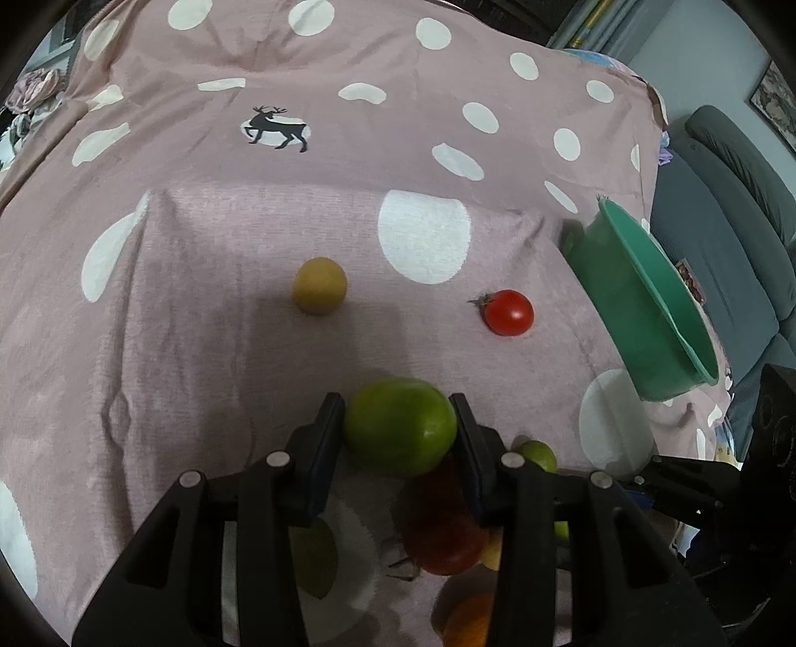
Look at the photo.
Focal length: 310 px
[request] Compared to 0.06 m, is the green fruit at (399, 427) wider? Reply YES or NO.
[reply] NO.
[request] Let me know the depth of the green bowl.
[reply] Around 0.152 m.
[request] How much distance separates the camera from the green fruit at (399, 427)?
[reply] Around 0.085 m.
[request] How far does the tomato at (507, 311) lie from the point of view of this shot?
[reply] Around 0.172 m.
